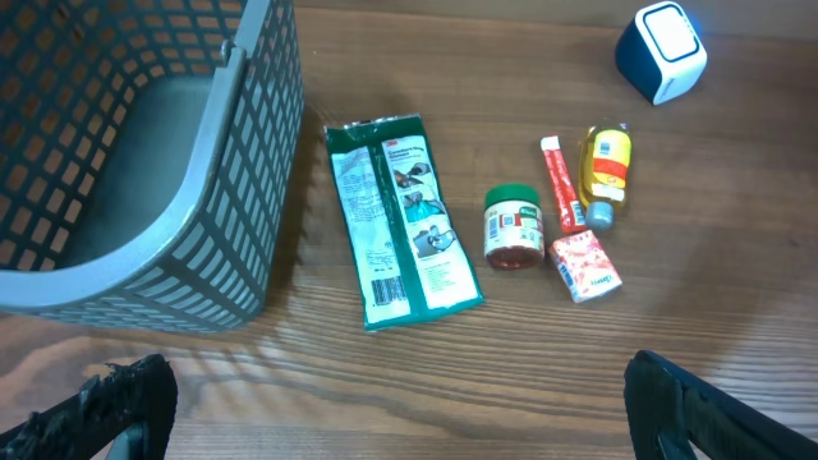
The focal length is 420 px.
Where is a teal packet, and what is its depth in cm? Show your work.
Location: (413, 266)
Edges: (348, 230), (447, 210)
Apparent span = √((447 - 348)² + (230 - 210)²) = 101 px
True span ≈ 12.5 cm
Depth = focal length × true span / apparent span = 420 × 12.5 / 101 = 52.0 cm
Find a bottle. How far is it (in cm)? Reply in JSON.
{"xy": [606, 145], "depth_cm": 54.1}
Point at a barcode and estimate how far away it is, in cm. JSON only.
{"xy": [387, 288], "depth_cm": 47.4}
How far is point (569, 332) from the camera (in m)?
0.47
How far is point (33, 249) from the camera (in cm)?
42.6
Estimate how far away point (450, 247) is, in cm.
49.6
